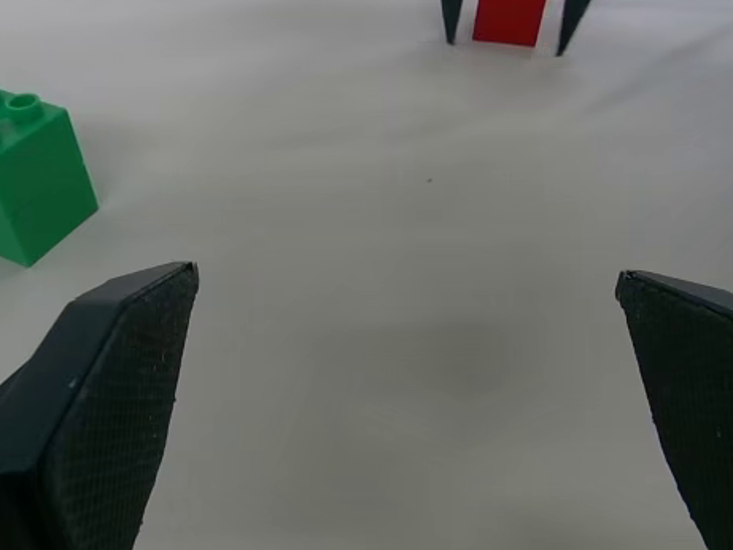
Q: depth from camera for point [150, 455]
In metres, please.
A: Somewhere near 0.082 m.
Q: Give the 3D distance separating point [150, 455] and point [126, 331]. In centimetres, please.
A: Somewhere around 1.9 cm.
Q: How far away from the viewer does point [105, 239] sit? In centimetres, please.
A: Approximately 20.6 cm.
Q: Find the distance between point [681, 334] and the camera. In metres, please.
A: Point [681, 334] sits about 0.084 m away.
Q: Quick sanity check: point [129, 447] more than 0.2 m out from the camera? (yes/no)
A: No
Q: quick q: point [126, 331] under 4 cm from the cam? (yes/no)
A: No
